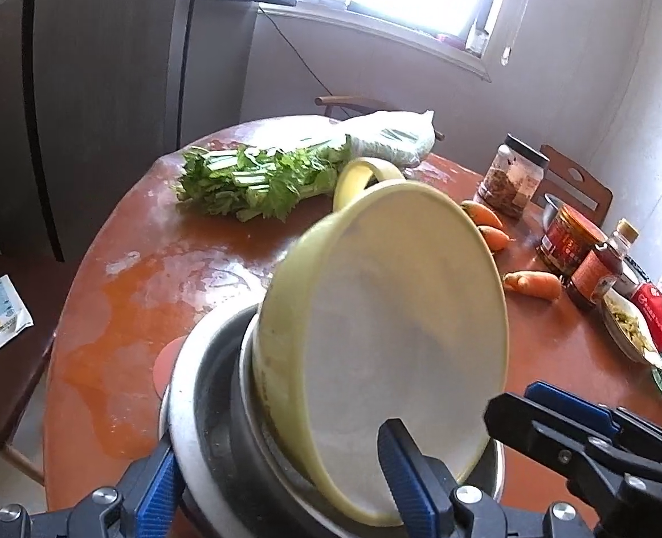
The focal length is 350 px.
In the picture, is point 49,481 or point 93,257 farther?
point 93,257

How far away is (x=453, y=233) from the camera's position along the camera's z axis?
4.99 inches

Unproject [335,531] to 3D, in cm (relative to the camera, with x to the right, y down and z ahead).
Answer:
(0.3, 6.8, 7.3)

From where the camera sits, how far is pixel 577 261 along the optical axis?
0.447 meters

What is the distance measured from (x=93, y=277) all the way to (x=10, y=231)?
1.311m

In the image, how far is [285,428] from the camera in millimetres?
82

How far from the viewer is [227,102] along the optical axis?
109.8cm

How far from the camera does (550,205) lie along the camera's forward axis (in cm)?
58.1

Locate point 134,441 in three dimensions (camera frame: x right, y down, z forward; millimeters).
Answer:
(-102, 87, 145)

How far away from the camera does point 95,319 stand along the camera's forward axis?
0.194m

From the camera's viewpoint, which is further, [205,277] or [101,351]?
[205,277]

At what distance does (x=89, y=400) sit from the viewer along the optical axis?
152 mm

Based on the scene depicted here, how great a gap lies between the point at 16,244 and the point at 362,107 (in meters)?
1.468

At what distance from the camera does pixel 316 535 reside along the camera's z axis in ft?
0.243

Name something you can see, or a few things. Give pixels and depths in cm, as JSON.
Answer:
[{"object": "stacked metal bowls", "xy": [207, 460], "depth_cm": 8.5}, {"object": "celery", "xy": [257, 180], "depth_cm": 29.7}, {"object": "table", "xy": [109, 290], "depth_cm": 21.6}, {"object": "yellow bowl", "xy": [384, 335], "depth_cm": 12.4}]

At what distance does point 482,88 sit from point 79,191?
1.478 metres

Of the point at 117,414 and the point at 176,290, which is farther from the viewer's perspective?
the point at 176,290

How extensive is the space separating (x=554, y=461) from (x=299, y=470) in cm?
8.8
